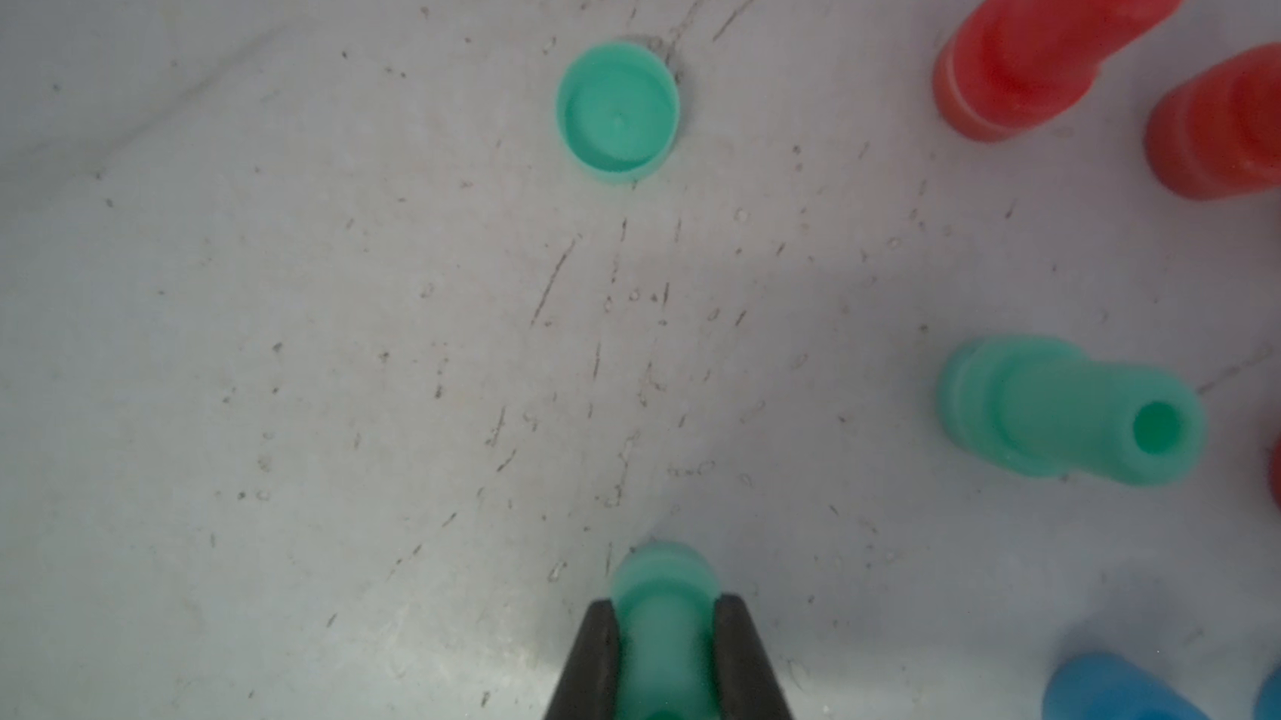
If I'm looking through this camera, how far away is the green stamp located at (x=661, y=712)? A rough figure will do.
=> about 7 cm
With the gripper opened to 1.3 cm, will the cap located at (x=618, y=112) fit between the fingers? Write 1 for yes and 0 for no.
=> 0
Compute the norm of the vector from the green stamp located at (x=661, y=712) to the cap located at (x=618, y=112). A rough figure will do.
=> about 10 cm
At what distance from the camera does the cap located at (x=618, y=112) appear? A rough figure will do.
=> about 11 cm
